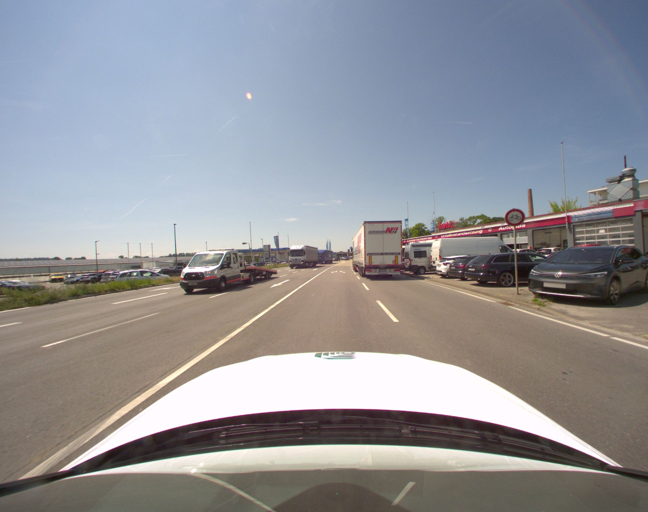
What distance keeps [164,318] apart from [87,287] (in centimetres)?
998

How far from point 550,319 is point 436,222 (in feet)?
133

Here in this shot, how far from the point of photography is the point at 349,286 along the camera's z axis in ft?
44.6

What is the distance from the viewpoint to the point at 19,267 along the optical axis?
66753 mm

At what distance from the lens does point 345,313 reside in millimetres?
6900

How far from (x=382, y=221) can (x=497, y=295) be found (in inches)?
350

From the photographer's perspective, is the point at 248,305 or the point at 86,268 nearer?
the point at 248,305

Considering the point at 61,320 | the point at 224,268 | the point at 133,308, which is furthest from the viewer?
the point at 224,268

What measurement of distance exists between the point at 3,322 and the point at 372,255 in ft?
50.4

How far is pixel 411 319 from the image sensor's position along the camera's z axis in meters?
6.09

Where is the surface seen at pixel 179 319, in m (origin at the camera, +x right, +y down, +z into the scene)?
(-3.90, 1.69, 6.88)

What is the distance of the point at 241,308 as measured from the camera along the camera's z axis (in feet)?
26.5

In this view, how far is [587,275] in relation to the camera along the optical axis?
6.76 meters

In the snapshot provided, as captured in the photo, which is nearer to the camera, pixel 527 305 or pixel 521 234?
pixel 527 305

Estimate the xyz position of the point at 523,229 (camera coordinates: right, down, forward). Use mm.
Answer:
(24114, -3158, 29350)

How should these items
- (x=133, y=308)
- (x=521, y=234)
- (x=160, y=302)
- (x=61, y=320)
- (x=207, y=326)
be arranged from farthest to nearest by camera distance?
1. (x=521, y=234)
2. (x=160, y=302)
3. (x=133, y=308)
4. (x=61, y=320)
5. (x=207, y=326)

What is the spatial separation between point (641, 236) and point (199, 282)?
3414 cm

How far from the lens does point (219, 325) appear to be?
19.7 ft

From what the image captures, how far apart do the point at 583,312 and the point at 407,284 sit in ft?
25.2

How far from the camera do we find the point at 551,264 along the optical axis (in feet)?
25.7

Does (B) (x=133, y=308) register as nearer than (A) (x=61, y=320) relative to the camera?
No

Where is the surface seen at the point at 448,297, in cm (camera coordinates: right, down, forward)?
(452, 149, 889)

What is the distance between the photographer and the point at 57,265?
240 ft
